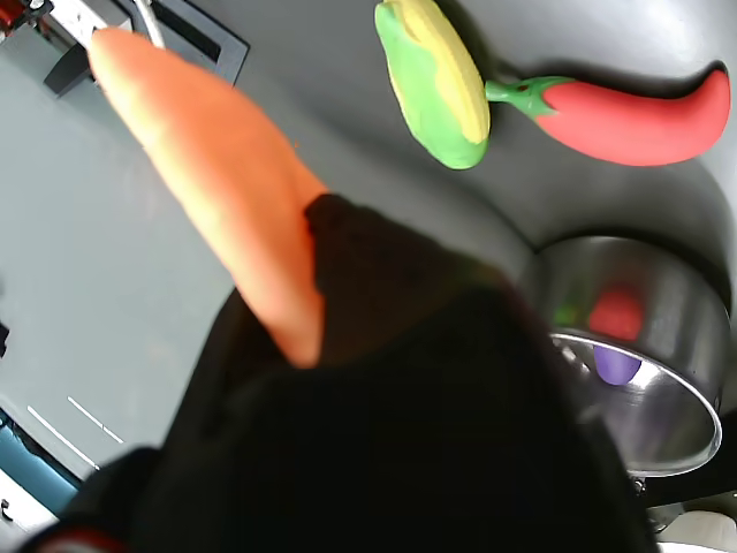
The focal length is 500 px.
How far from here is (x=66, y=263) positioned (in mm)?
463

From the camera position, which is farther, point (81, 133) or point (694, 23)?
point (81, 133)

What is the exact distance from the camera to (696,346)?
0.232m

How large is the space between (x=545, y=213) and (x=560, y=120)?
0.113 meters

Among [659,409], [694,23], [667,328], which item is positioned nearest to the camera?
[694,23]

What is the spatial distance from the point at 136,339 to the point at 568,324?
43.2 cm

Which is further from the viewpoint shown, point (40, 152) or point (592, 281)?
point (40, 152)

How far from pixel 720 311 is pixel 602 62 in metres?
0.186

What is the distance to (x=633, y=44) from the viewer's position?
7.54 inches

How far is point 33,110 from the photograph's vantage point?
17.73 inches

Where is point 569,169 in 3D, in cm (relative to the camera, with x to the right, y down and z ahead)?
(13.5, -7.0, 28.6)

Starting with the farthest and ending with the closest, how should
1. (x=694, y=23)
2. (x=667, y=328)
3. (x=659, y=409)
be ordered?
(x=659, y=409)
(x=667, y=328)
(x=694, y=23)

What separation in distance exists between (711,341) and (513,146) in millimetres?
184

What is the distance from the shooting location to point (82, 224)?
0.474m

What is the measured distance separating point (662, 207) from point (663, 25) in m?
0.126

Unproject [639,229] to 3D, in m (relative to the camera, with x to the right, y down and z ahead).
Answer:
(0.189, -0.033, 0.286)

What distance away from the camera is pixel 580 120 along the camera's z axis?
21.8 cm

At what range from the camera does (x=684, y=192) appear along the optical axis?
24.1 cm

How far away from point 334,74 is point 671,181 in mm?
239

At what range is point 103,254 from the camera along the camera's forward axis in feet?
1.586

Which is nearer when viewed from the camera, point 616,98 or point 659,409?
point 616,98

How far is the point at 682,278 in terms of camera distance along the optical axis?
255mm

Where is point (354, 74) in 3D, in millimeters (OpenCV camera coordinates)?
(-2, -142, 320)
